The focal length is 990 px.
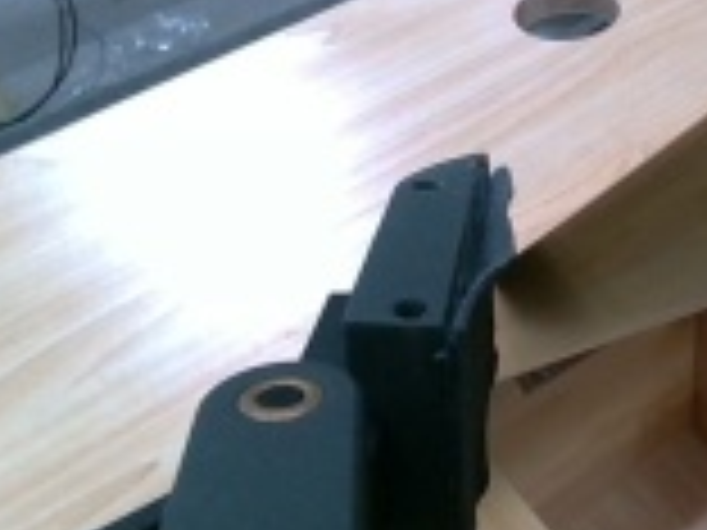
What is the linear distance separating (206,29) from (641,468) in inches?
64.21

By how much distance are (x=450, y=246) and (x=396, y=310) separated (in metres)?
0.010

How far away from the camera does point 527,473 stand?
23.3 cm

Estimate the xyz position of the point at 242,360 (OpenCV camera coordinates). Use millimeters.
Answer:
(-34, 30, 336)

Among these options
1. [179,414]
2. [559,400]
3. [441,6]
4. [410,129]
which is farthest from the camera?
[441,6]

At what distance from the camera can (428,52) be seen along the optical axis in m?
0.440

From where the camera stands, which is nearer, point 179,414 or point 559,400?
point 559,400

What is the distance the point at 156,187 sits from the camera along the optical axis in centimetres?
41.0

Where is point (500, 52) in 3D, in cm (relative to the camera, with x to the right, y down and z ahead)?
(6.5, -9.5, 42.9)

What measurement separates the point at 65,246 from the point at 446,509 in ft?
1.104

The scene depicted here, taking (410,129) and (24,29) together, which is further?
(24,29)

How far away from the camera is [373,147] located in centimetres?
40.1

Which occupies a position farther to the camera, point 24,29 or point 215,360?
point 24,29

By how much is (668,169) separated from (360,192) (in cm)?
31.4

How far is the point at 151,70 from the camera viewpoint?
5.647 ft

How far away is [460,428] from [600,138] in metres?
0.316

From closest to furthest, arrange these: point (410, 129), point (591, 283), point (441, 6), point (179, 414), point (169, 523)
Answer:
point (169, 523) → point (591, 283) → point (179, 414) → point (410, 129) → point (441, 6)

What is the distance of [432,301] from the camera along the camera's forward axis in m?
0.077

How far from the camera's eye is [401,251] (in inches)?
3.38

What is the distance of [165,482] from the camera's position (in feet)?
1.015

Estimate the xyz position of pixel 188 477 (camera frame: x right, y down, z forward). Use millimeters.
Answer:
(-10, 13, 66)

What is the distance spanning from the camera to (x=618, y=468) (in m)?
0.257

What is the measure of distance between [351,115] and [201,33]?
1430 mm
